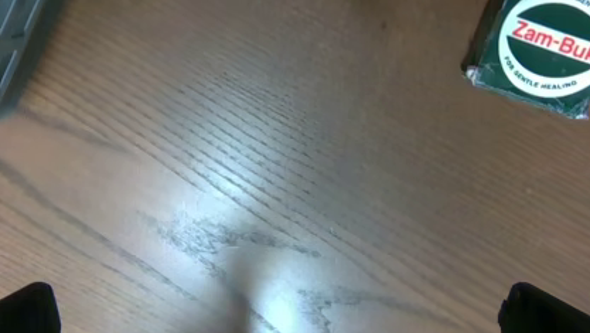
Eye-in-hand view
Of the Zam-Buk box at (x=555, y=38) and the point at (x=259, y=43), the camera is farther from the point at (x=259, y=43).
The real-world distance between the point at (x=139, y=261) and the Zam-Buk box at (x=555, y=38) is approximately 29 centimeters.
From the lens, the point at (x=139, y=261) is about 32 centimeters away.
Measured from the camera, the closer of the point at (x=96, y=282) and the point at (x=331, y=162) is the point at (x=331, y=162).
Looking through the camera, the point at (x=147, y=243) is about 32 centimeters away.
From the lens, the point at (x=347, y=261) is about 31 centimeters away.
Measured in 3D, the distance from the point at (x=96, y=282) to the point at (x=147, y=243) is 6 centimeters.
